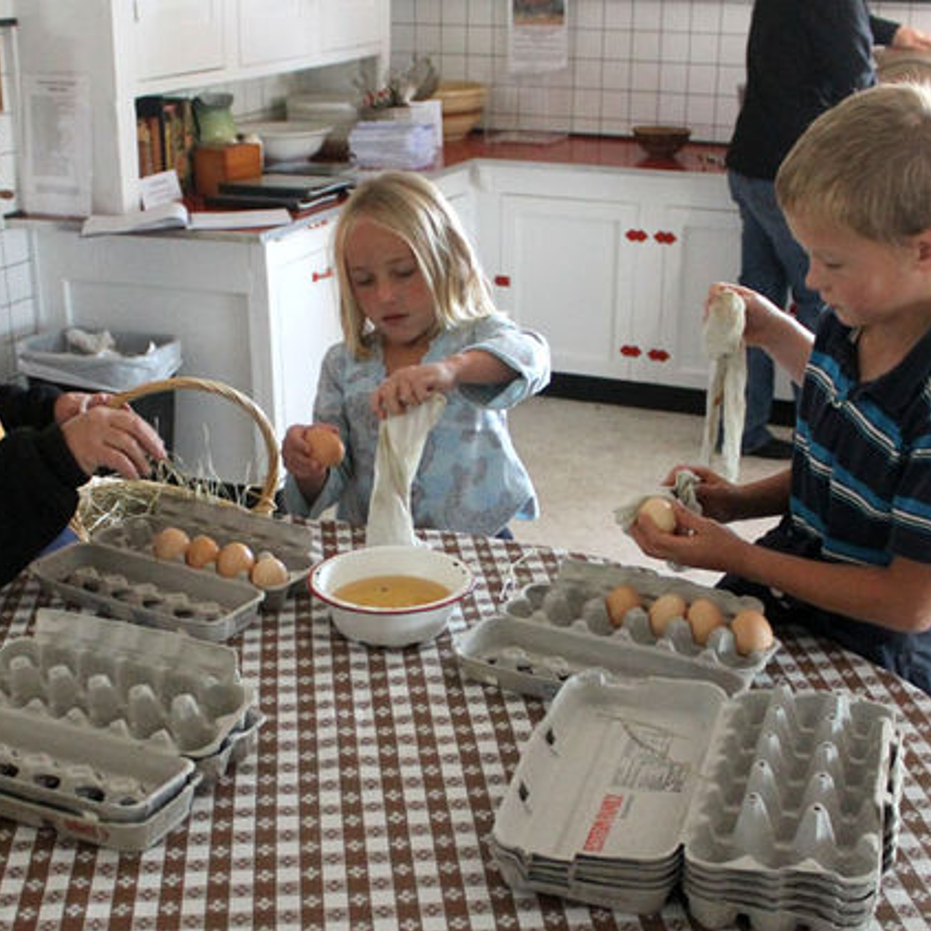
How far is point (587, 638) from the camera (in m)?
1.51
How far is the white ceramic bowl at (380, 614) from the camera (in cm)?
161.0
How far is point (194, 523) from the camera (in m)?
1.81
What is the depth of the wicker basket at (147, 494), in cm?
189.0
